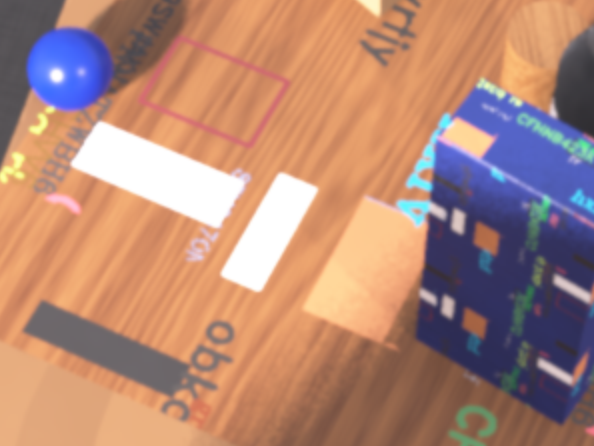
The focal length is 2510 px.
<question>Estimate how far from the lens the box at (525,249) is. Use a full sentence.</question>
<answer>Along the camera's viewing axis, the box at (525,249) is 109.1 cm out.</answer>
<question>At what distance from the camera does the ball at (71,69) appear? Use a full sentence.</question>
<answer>The picture puts the ball at (71,69) at a depth of 125.5 cm.</answer>
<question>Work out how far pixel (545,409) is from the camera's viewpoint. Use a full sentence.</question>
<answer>From the viewpoint of this photo, pixel (545,409) is 119.5 cm away.</answer>
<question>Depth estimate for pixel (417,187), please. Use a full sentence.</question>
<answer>From the viewpoint of this photo, pixel (417,187) is 126.7 cm away.</answer>
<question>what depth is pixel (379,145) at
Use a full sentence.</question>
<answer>Seen from the camera, pixel (379,145) lies at a depth of 128.0 cm.</answer>
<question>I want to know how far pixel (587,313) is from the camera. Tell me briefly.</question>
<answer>Pixel (587,313) is at a depth of 110.1 cm.</answer>
